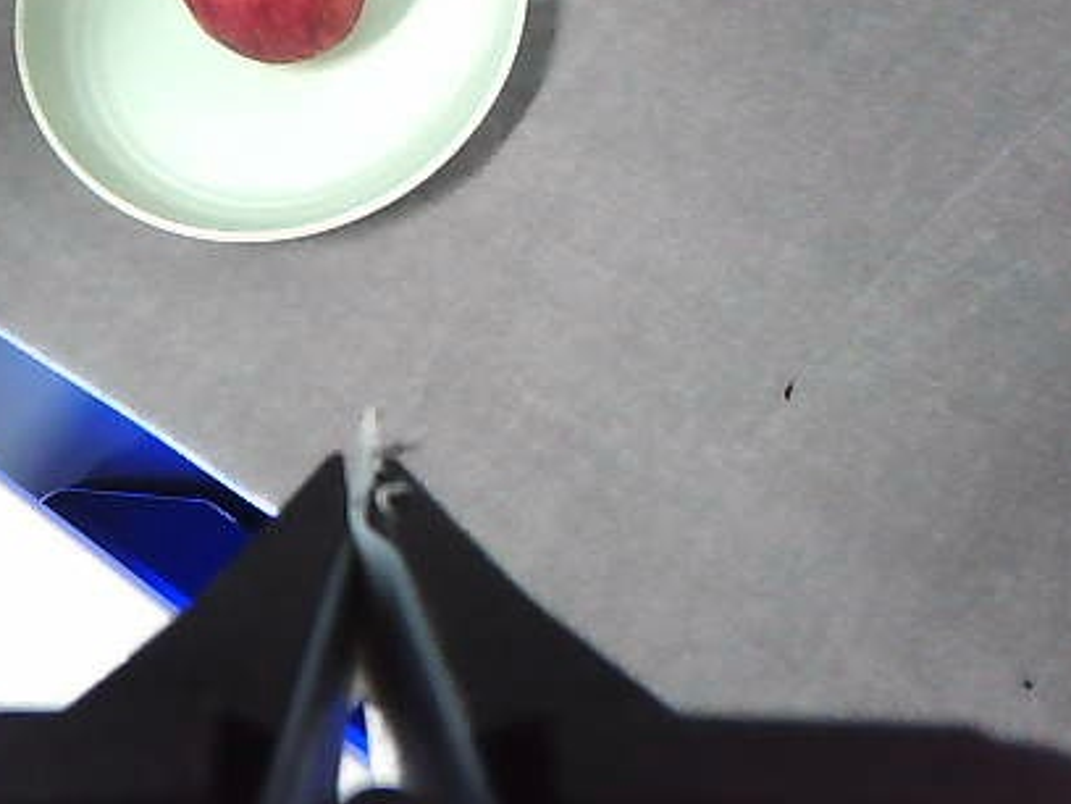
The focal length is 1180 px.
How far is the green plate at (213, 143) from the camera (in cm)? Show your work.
Actual size ≈ 19.8 cm
Edges: (17, 5), (526, 5)
Size in the image = 526 - 17 = 509 px
Depth = focal length · actual size / size in the image = 1180 · 19.8 / 509 = 45.9 cm
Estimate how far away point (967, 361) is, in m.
0.40
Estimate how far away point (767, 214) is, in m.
0.42
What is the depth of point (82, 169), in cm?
44.1
